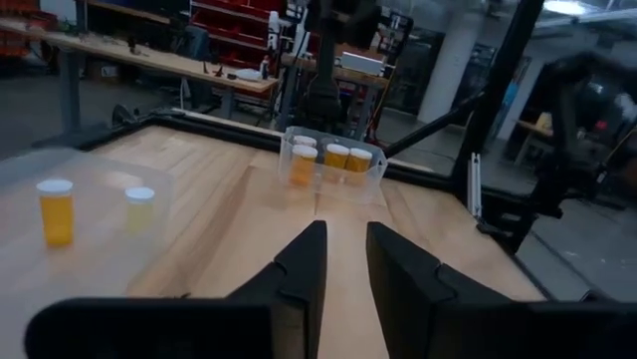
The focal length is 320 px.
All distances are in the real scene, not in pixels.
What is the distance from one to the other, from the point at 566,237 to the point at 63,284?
3.723 metres

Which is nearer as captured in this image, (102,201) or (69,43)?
(102,201)

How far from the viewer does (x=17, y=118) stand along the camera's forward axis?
94.40 inches

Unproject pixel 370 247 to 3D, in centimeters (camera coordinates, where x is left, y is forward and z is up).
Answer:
(-1.5, 9.6, -1.9)

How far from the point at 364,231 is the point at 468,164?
37.3 centimetres

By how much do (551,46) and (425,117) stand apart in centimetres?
199.3

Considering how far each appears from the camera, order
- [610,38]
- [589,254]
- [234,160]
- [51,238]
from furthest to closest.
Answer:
[610,38] → [589,254] → [234,160] → [51,238]

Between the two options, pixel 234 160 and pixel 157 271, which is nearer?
pixel 157 271

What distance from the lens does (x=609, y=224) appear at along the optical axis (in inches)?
144.16

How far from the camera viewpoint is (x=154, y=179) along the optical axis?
0.349 metres

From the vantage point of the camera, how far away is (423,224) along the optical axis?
22.83 inches

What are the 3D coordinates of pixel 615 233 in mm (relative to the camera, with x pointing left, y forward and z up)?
(-3180, 3439, -555)

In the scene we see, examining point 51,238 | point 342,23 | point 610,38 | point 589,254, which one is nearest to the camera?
point 51,238

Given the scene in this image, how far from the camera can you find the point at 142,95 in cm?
353.0

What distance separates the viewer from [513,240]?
78.0 centimetres

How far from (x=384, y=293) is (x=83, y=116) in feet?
10.307

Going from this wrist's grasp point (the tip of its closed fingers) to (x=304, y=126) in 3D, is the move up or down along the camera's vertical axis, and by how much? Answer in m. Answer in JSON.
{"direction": "up", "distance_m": 0.141}

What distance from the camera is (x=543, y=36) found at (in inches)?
180.74

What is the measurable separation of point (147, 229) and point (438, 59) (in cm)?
519.6

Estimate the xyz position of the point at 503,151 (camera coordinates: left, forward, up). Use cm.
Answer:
(-267.9, 470.6, 45.8)

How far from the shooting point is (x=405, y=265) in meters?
0.073

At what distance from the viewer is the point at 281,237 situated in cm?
44.6

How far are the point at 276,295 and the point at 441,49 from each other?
5.392 meters

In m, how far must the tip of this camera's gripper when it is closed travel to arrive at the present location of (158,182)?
0.303

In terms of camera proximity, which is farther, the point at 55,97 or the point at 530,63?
the point at 530,63

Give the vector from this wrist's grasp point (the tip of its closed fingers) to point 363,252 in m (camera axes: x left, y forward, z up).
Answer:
(-0.051, 0.349, -0.081)

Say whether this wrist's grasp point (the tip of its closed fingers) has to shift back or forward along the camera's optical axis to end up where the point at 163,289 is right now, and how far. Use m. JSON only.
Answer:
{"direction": "forward", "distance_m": 0.212}
